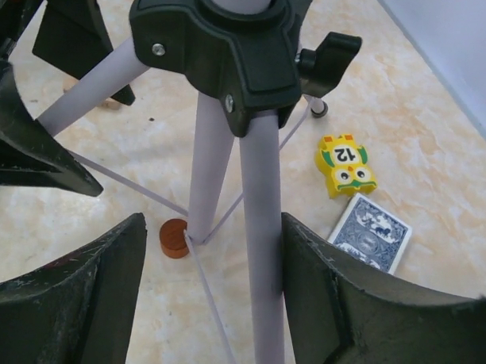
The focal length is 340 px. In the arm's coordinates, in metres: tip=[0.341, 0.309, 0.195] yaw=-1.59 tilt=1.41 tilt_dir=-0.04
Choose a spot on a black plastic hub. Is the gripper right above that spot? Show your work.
Black plastic hub: pixel (227, 48)
Spot straight below the gripper: (188, 302)
Error right in the image: about -0.001 m
Error up in the image: about 0.039 m
Image right, in the arm's axes = (cos(yaw), sin(yaw)) = (cos(-1.59), sin(-1.59)) = (-0.019, -1.000)
Image up, in the arm's axes = (-sin(yaw), cos(yaw)) = (1.000, -0.019)
Move = error right * image right + error up * image up = -0.001 * (-0.019, -1.000) + 0.039 * (1.000, -0.019) = (0.039, 0.000) m
Goal = tip + move = (0.341, 0.309) + (0.039, 0.000) = (0.380, 0.309) m
Distance to move = sqrt(0.039^2 + 0.000^2) = 0.039 m
Lined up (within 0.02 m)? 0.039 >= 0.02, so no
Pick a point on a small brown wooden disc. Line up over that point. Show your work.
Small brown wooden disc: pixel (173, 244)
Spot straight below the gripper: (188, 302)
Error right in the image: about -0.016 m
Error up in the image: about 0.042 m
Image right, in the arm's axes = (cos(yaw), sin(yaw)) = (cos(-1.59), sin(-1.59)) = (-0.019, -1.000)
Image up, in the arm's axes = (-sin(yaw), cos(yaw)) = (1.000, -0.019)
Move = error right * image right + error up * image up = -0.016 * (-0.019, -1.000) + 0.042 * (1.000, -0.019) = (0.042, 0.015) m
Goal = tip + move = (0.341, 0.309) + (0.042, 0.015) = (0.383, 0.324) m
Distance to move = sqrt(0.042^2 + 0.015^2) = 0.045 m
Lined up to begin with (within 0.02 m)? 0.045 >= 0.02, so no
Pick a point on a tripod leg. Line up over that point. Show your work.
Tripod leg: pixel (260, 149)
Spot straight below the gripper: (188, 302)
Error right in the image: about 0.013 m
Error up in the image: about 0.010 m
Image right, in the arm's axes = (cos(yaw), sin(yaw)) = (cos(-1.59), sin(-1.59)) = (-0.019, -1.000)
Image up, in the arm's axes = (-sin(yaw), cos(yaw)) = (1.000, -0.019)
Move = error right * image right + error up * image up = 0.013 * (-0.019, -1.000) + 0.010 * (1.000, -0.019) = (0.010, -0.013) m
Goal = tip + move = (0.341, 0.309) + (0.010, -0.013) = (0.351, 0.296) m
Distance to move = sqrt(0.010^2 + (-0.013)^2) = 0.016 m
Lined up to begin with (within 0.02 m)? 0.016 < 0.02, so yes
